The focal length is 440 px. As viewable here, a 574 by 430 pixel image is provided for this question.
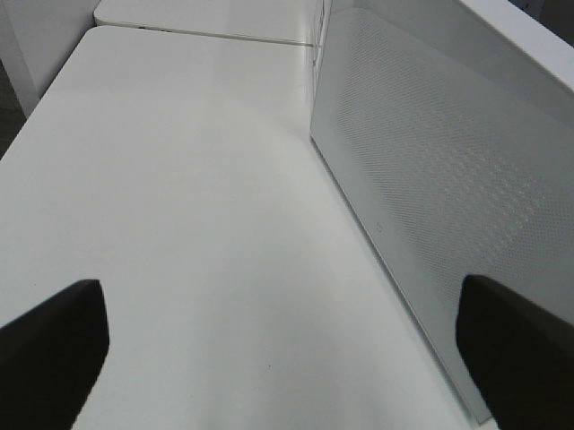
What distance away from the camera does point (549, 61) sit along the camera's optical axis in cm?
23.4

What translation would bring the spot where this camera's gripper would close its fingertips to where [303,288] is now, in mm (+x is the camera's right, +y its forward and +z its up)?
(17, 301, -58)

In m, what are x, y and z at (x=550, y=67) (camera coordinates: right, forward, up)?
(0.136, 0.230, 0.066)

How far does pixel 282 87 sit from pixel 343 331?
381mm

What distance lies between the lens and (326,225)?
0.477m

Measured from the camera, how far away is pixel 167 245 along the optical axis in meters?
0.446

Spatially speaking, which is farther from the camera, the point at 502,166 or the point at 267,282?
the point at 267,282

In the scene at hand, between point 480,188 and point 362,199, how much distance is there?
7.03 inches

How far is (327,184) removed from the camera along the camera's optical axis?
0.519 meters

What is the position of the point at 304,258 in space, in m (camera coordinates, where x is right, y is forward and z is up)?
(0.019, 0.445, -0.064)

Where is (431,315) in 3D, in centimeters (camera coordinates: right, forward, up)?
(12.8, 38.8, -10.5)

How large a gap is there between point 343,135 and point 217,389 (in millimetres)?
278

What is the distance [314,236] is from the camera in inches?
18.34

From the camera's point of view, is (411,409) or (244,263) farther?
(244,263)

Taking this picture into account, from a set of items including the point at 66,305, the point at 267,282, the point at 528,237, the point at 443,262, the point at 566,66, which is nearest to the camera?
the point at 66,305

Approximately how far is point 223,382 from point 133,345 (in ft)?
0.274

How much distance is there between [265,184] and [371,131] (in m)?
0.151

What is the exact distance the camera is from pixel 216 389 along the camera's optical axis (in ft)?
1.162

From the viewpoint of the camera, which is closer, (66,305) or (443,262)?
(66,305)

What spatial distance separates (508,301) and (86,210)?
1.478 ft

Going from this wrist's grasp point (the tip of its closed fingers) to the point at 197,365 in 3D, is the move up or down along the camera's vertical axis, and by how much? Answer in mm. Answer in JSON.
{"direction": "down", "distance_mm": 108}

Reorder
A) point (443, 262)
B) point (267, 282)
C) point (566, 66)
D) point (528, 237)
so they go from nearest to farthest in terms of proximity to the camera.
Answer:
1. point (566, 66)
2. point (528, 237)
3. point (443, 262)
4. point (267, 282)

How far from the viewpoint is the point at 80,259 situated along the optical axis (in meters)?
0.428

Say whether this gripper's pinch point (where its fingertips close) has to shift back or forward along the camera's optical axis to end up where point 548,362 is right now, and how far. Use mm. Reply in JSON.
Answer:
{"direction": "back", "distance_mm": 35}

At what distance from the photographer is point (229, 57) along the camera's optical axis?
69.1 centimetres

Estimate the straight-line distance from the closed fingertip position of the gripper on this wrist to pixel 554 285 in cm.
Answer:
20.3

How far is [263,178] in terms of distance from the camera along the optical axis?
0.519 m
